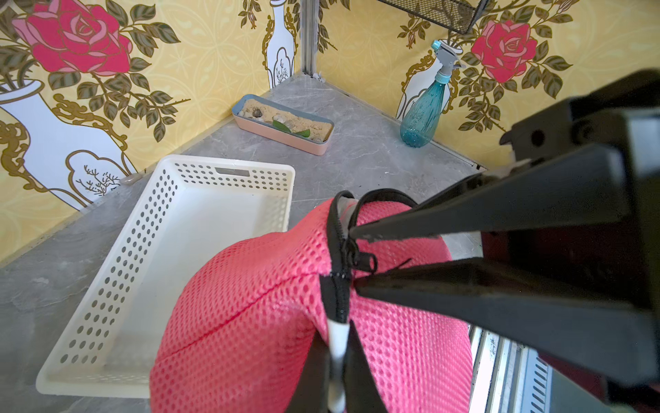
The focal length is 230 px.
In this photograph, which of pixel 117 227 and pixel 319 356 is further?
pixel 117 227

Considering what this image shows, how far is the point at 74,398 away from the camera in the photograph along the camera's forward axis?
313 mm

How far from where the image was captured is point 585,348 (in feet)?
0.22

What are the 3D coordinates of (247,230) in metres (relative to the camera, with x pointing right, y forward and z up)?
(-0.171, 0.466, -0.057)

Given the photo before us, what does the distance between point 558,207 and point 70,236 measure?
26.21 inches

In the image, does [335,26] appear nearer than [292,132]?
No

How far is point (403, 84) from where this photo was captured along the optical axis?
70.0 cm

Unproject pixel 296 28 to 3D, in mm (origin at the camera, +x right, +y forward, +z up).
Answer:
(-112, 736, 514)

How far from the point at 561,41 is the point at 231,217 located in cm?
75.3

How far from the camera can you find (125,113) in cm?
46.2

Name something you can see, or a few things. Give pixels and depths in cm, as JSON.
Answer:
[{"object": "white perforated basket", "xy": [228, 162], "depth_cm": 45.9}]

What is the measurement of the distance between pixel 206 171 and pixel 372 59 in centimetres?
56.9

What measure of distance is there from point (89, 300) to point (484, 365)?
59.5cm

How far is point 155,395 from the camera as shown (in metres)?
0.10

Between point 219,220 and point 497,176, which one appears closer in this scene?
point 497,176

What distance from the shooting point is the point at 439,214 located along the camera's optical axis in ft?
0.27

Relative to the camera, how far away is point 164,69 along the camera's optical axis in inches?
18.97

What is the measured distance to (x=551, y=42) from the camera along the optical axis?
1.560 feet
